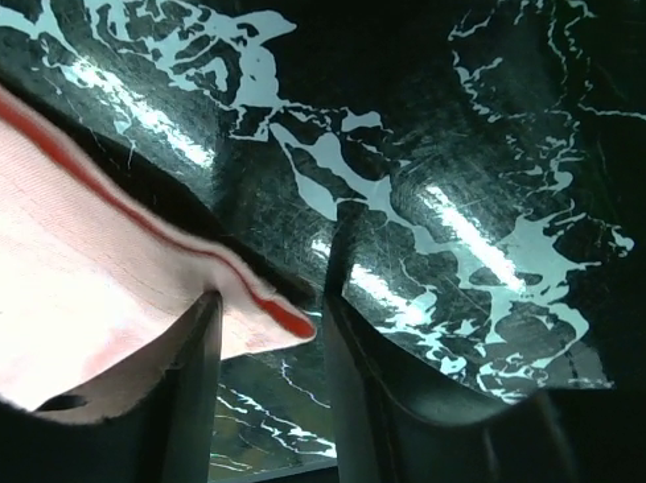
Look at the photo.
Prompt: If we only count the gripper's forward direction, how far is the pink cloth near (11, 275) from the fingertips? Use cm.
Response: 0.6

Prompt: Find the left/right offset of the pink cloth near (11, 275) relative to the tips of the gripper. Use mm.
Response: left: 76

